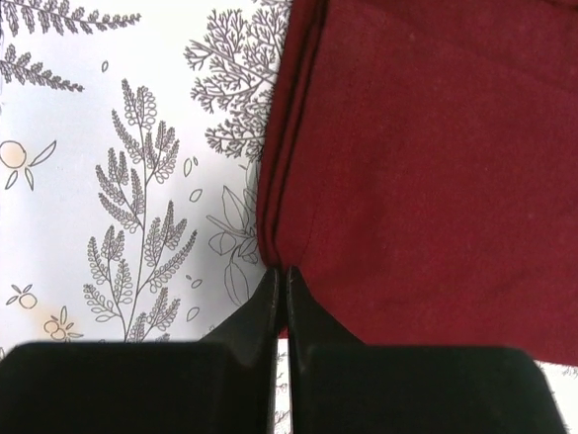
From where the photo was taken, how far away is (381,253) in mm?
156

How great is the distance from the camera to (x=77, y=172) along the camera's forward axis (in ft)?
0.42

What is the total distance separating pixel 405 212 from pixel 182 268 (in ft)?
0.29

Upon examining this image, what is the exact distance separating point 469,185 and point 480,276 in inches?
1.71

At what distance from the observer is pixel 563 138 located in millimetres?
157

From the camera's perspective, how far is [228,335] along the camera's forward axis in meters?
0.08

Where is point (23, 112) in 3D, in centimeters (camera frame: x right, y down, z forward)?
(-8.2, -3.2, 11.9)

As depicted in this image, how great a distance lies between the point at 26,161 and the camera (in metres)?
0.12

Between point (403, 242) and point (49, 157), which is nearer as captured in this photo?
point (49, 157)

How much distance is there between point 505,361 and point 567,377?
0.23 m

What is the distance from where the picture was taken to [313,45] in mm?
128

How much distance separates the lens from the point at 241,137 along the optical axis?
13.5 centimetres

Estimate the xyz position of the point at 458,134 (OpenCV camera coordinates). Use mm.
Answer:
(64, -31, 148)

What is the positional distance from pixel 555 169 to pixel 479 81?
54 mm

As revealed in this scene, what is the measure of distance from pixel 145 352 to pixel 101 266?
11.8cm

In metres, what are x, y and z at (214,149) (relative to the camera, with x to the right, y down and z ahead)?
(-0.026, -0.023, 0.134)

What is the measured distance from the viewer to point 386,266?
15.8cm

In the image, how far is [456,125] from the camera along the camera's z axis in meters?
0.15

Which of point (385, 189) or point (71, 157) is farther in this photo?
point (385, 189)

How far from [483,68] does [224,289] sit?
0.415ft
